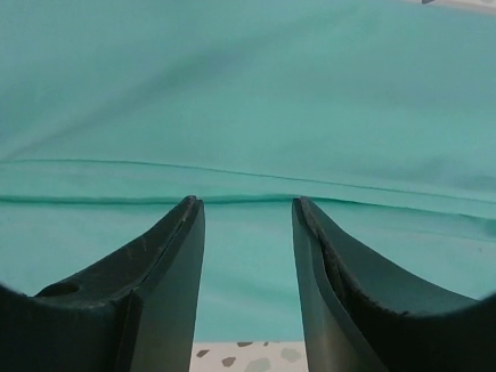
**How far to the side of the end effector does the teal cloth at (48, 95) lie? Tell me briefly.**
About 4 in to the left, I think.

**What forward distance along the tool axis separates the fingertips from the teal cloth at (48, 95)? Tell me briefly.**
Approx. 4 in.

